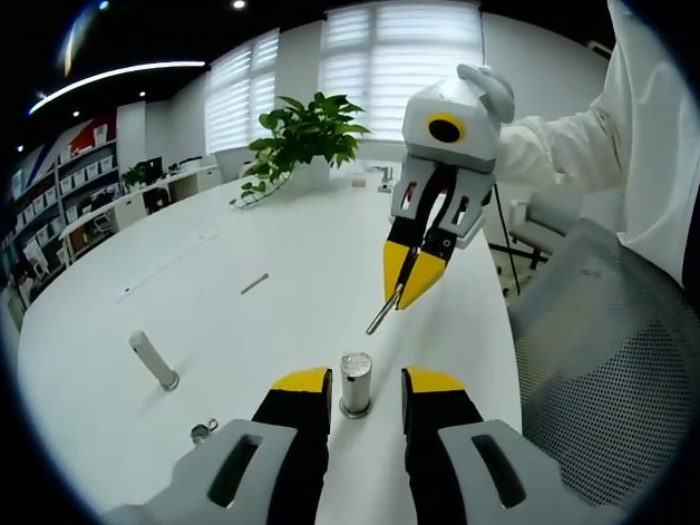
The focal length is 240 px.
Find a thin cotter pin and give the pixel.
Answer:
(383, 312)

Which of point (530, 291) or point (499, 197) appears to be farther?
point (499, 197)

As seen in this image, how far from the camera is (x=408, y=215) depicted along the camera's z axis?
0.587 feet

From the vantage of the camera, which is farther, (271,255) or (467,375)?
(271,255)

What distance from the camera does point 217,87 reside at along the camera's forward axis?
264.5 centimetres

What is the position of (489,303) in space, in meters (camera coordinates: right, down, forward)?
(0.188, 0.055, 0.275)

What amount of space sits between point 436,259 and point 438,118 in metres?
0.100

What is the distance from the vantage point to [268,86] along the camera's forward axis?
2360 millimetres

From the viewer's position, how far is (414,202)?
180 mm

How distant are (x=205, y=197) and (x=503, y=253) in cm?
245.4

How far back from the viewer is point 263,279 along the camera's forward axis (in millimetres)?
329

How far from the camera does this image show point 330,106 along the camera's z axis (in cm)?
66.6

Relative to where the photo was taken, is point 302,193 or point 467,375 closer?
point 467,375

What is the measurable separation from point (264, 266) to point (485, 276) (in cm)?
35.2

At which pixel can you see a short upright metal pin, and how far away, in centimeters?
(356, 385), 13.4 centimeters

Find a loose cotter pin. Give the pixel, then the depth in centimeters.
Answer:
(253, 284), 31.7 centimeters

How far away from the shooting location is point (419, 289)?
16.5cm

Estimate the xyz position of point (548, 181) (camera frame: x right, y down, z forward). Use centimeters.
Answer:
(21.9, -9.3, 18.1)

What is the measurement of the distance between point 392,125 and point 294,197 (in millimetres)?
1829

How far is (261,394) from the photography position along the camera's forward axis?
0.570 feet
